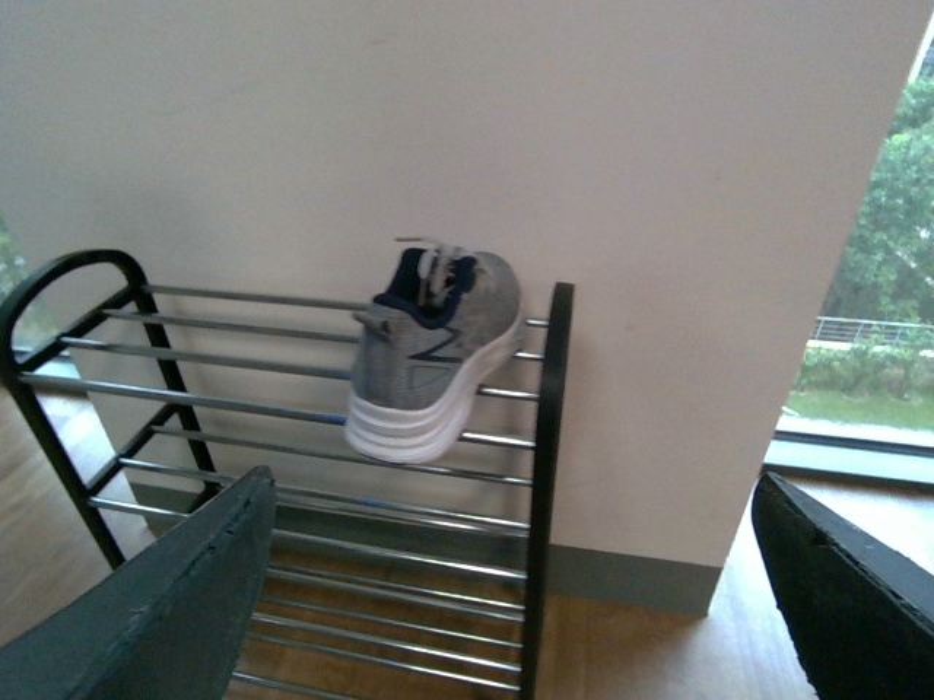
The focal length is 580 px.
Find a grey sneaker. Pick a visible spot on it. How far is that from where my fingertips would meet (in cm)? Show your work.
Where the fingertips would meet: pixel (513, 487), depth: about 10.0 cm
Grey sneaker: pixel (445, 324), depth: about 45.1 cm
Ahead = object depth - fingertip depth = 45.1 - 10.0 = 35.1 cm
Right of the fingertips: about -2.5 cm
Down from the fingertips: about -4.8 cm
Total distance = sqrt(ahead^2 + right^2 + down^2) = sqrt(35.1^2 + (-2.5)^2 + (-4.8)^2) = 35.5 cm
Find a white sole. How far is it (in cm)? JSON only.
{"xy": [384, 433], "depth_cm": 42.0}
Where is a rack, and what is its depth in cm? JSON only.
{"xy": [406, 591], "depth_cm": 89.5}
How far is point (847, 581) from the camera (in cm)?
7.7
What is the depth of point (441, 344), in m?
0.442
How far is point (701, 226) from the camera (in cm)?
52.7
